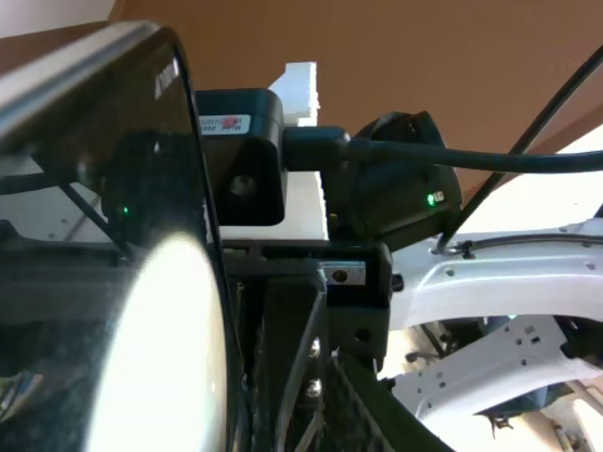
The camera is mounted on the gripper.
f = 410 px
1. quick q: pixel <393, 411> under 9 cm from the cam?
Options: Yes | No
Yes
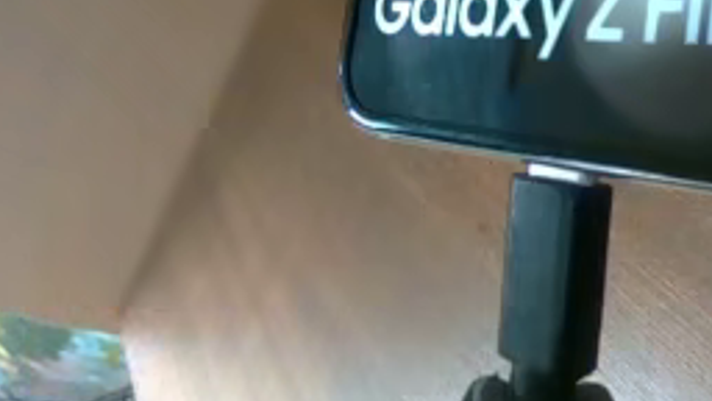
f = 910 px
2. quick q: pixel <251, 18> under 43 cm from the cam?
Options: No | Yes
No
